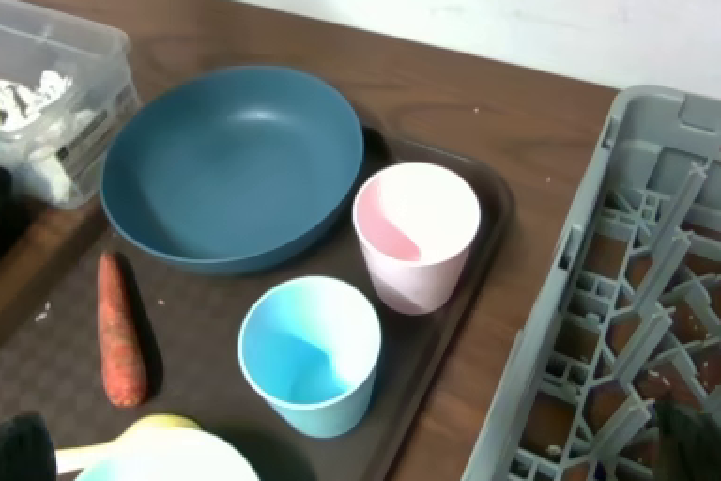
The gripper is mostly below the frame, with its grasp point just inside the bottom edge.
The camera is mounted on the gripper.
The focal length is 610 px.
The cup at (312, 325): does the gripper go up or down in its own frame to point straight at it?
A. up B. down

B.

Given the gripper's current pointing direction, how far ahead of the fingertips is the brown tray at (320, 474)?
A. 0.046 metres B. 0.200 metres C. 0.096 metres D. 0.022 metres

B.

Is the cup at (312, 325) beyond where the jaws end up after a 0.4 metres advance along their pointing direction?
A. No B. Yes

A.

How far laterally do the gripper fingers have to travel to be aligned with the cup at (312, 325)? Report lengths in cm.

Left: 1.9 centimetres

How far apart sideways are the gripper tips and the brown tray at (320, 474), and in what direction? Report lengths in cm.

Left: 1.4 centimetres

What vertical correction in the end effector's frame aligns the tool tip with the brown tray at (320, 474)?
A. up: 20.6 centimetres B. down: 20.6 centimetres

B.

